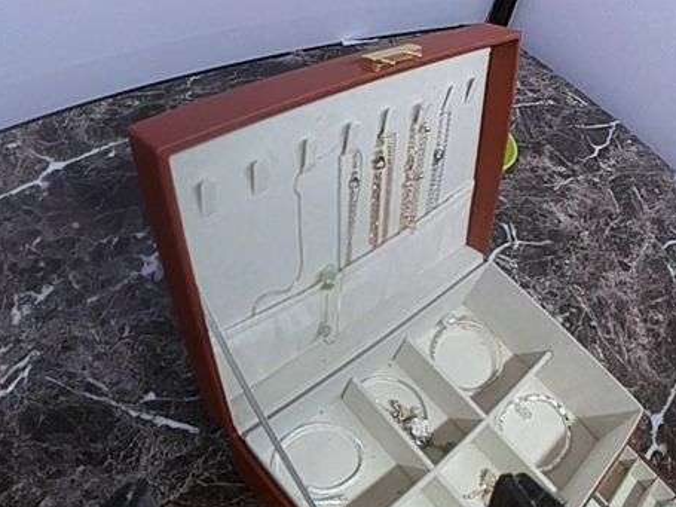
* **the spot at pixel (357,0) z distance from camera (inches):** 26
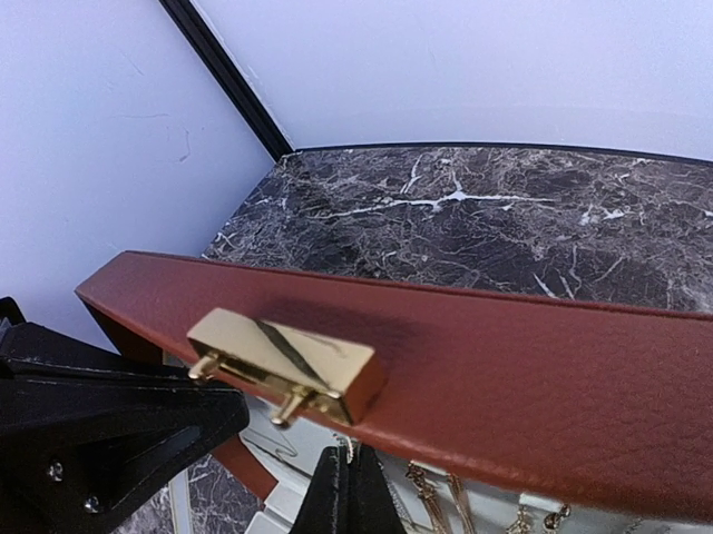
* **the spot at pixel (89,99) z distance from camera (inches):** 17
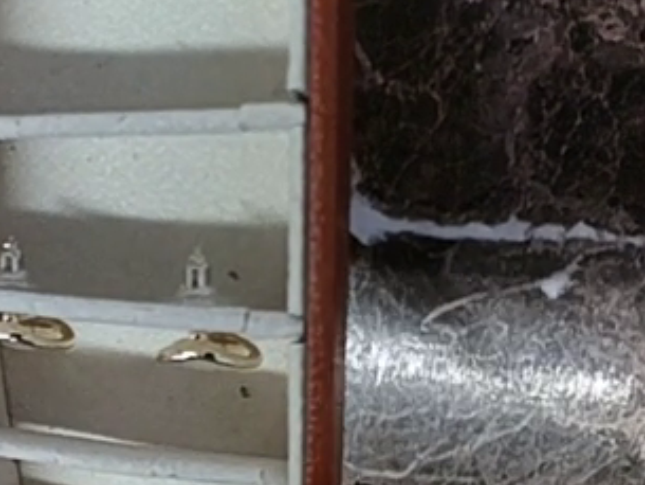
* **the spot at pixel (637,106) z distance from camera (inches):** 7
